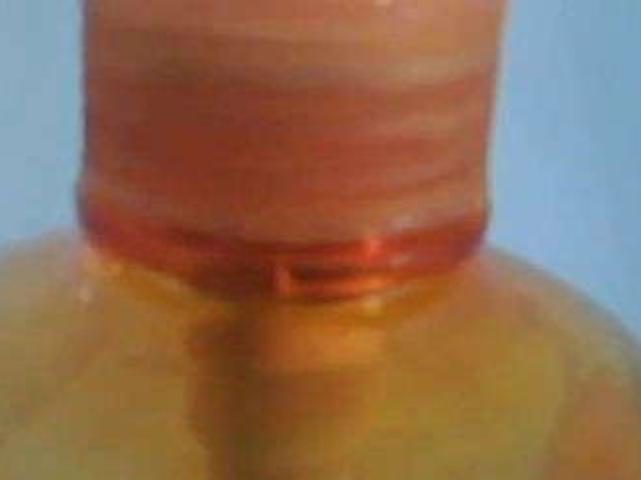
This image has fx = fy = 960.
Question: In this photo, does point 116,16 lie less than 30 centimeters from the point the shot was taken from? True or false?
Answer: false

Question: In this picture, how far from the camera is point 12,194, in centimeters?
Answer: Somewhere near 59.5 centimeters.

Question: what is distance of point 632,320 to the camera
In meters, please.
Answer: I'd say 0.471 meters.

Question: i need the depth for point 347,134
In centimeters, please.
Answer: I'd estimate 51.0 centimeters.

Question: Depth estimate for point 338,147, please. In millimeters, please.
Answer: About 513 millimeters from the camera.

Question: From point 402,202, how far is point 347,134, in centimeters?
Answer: 4.7 centimeters

